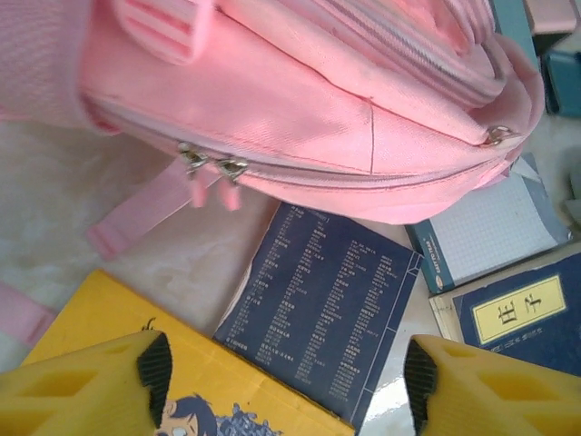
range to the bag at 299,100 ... 0.149 m
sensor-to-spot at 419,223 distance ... 0.311 m
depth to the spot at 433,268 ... 0.306 m
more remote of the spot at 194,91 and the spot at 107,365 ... the spot at 194,91
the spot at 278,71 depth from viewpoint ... 0.144 m
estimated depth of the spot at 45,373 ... 0.070 m
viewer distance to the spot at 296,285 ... 0.277 m
